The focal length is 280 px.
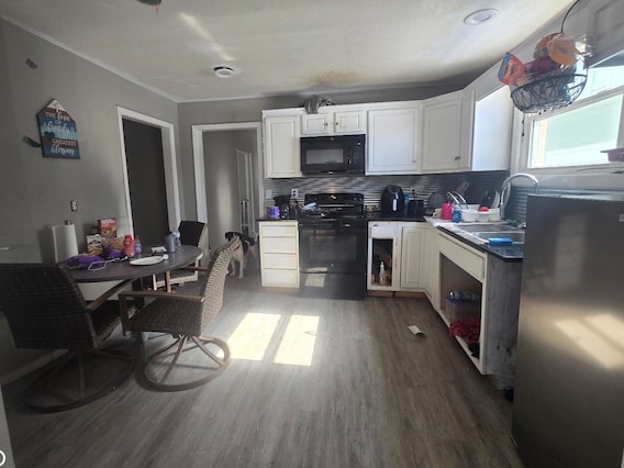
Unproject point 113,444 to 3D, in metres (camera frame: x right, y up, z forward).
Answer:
(-0.99, -1.05, 1.38)

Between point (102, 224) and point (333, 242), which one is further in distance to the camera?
point (333, 242)

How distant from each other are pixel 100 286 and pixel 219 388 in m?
1.50

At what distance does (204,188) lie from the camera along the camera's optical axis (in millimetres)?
3914

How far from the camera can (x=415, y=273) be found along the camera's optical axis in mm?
3079

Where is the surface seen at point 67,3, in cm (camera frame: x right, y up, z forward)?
(-145, 137, 154)

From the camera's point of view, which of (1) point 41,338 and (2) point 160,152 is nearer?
(1) point 41,338

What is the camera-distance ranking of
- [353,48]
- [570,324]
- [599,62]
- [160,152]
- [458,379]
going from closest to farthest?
[570,324], [599,62], [458,379], [353,48], [160,152]

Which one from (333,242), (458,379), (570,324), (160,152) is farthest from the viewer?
(160,152)

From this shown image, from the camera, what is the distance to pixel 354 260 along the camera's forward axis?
3.08 metres

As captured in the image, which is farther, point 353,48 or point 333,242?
point 333,242

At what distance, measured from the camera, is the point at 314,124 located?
3210mm

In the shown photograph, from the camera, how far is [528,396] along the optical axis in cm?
127

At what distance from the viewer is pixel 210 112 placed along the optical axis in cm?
360

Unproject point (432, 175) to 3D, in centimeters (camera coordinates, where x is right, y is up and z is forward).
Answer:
(143, 71, 341)

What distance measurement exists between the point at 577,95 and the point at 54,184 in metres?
3.32

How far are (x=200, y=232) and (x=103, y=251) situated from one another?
88 centimetres

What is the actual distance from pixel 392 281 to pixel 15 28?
3715 mm

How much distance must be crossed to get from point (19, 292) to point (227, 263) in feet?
3.44

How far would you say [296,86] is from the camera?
3.12 m

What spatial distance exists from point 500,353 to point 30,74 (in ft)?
11.9

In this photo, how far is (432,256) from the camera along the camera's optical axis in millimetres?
2854

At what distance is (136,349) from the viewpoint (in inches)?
85.4
